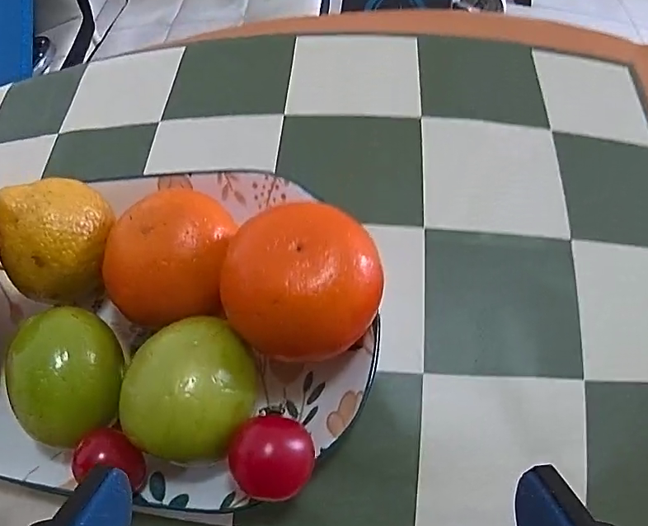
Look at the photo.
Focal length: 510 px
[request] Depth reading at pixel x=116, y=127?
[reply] roughly 30.8 cm
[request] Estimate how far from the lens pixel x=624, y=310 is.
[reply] roughly 22.8 cm
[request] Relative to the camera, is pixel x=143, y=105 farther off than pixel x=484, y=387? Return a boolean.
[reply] true
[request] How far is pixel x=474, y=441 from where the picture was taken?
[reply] roughly 20.9 cm
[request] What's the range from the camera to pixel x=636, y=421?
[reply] roughly 20.4 cm
